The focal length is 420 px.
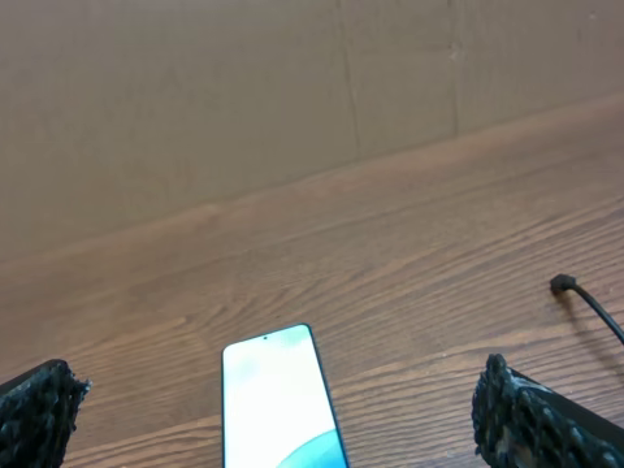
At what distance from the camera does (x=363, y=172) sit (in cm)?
59.2

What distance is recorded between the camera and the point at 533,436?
0.081m

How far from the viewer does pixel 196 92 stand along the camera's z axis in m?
0.544

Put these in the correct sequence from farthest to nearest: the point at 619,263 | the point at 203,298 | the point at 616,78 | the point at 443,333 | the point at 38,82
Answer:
the point at 616,78 → the point at 38,82 → the point at 203,298 → the point at 619,263 → the point at 443,333

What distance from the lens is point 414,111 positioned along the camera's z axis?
0.609 m

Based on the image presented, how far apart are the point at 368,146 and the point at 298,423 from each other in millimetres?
441

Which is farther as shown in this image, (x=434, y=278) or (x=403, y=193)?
(x=403, y=193)

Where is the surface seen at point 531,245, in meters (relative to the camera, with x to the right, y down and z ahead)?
(0.192, 0.010, 0.386)

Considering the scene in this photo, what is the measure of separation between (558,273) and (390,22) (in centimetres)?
37.9

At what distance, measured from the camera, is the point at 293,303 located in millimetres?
382

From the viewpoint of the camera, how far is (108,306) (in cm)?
43.8

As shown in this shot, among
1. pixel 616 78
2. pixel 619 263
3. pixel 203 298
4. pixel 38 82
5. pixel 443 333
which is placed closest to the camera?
pixel 443 333

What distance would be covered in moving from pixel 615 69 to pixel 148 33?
25.48 inches

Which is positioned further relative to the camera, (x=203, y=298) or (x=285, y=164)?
(x=285, y=164)

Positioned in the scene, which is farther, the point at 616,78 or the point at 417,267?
the point at 616,78

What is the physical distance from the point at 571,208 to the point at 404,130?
262 millimetres

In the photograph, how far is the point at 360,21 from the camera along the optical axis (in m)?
0.545

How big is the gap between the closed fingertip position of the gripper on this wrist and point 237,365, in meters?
0.236

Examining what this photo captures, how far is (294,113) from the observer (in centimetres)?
58.0

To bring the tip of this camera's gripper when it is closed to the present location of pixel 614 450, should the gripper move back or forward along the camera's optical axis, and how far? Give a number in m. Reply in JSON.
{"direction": "back", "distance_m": 0.032}

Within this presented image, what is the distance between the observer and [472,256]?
0.388 metres

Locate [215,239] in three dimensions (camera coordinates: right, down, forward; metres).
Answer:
(-0.120, 0.007, 0.514)

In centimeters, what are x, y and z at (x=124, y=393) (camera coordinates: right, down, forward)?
(-15.2, 12.9, 32.9)

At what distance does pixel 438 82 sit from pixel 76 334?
0.551 metres

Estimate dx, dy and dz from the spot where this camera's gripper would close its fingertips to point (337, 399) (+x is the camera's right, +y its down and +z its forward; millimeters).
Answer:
(25, 78, 192)

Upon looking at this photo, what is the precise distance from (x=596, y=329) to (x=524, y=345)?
0.048 metres

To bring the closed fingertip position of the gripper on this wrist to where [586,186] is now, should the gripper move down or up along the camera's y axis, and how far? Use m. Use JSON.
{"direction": "up", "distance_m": 0.082}
